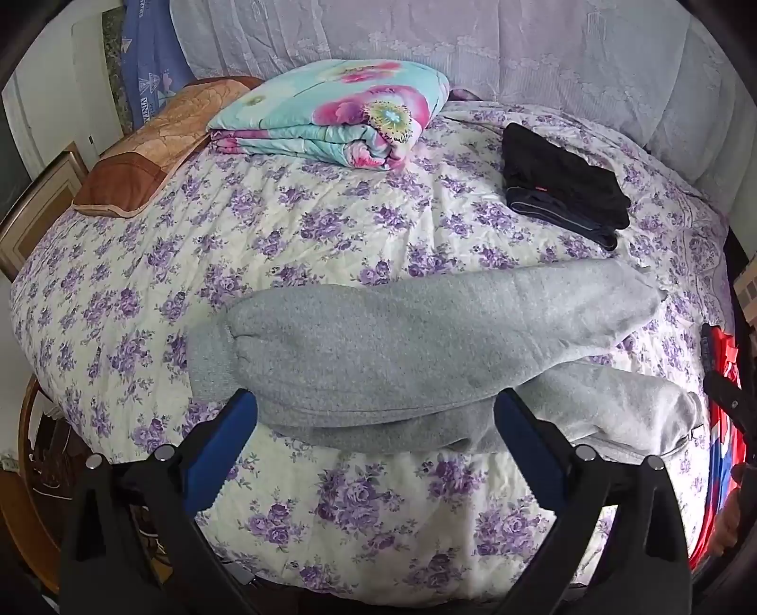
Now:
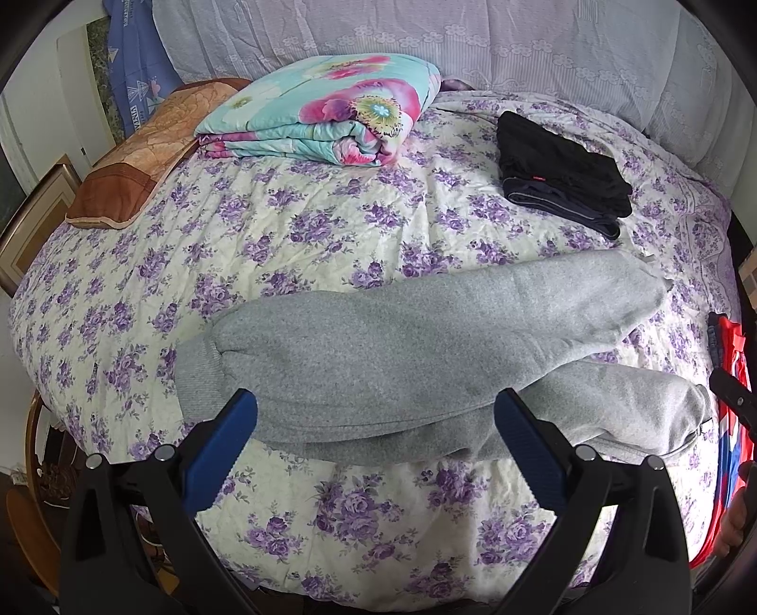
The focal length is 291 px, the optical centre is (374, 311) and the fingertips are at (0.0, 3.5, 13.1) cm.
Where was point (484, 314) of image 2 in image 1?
[485, 313]
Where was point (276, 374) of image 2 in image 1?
[289, 359]
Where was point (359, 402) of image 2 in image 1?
[368, 389]
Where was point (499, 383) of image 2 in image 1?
[500, 377]
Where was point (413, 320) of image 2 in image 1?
[420, 314]
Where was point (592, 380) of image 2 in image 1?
[587, 380]
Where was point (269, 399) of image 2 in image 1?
[282, 382]
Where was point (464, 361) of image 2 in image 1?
[467, 355]
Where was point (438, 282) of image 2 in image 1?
[443, 281]
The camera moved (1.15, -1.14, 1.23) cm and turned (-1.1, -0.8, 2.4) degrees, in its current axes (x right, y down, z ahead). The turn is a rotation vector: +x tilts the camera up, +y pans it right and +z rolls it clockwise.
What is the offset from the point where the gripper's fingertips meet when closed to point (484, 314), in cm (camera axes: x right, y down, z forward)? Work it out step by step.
Match in image 1: (485, 313)
Lens distortion: too large to triangulate
Estimated depth ≈ 29.0 cm
Right of the camera ≈ 11.5 cm
Down from the camera ≈ 0.3 cm
From the fingertips = (right, down, depth) − fingertips = (11.5, 0.3, 29.0) − (0.0, 3.5, 13.1) = (11.5, -3.2, 15.9) cm
Would closing now pinch that exact spot? no
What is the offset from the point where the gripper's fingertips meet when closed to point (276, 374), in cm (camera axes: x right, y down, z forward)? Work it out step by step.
Match in image 1: (289, 359)
Lens distortion: too large to triangulate
Estimated depth ≈ 19.4 cm
Right of the camera ≈ -6.9 cm
Down from the camera ≈ 4.5 cm
From the fingertips = (right, down, depth) − fingertips = (-6.9, 4.5, 19.4) − (0.0, 3.5, 13.1) = (-6.9, 1.0, 6.3) cm
Would closing now pinch that exact spot? no
